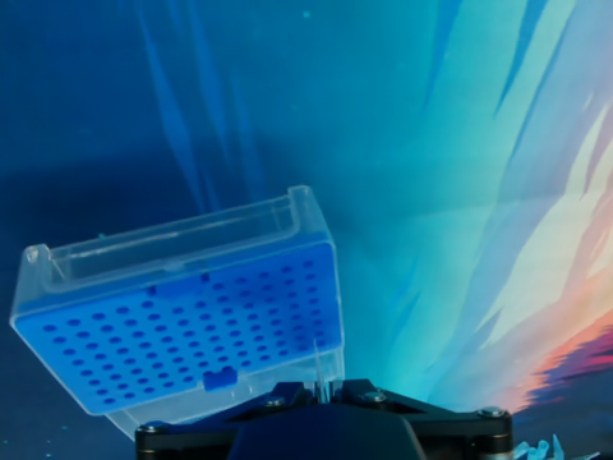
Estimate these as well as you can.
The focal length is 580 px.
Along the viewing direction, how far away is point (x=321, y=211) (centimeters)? 26.3 cm
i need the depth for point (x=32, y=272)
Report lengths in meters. 0.229 m
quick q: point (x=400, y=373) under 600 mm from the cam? yes
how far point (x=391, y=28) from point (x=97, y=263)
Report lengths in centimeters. 14.4 cm
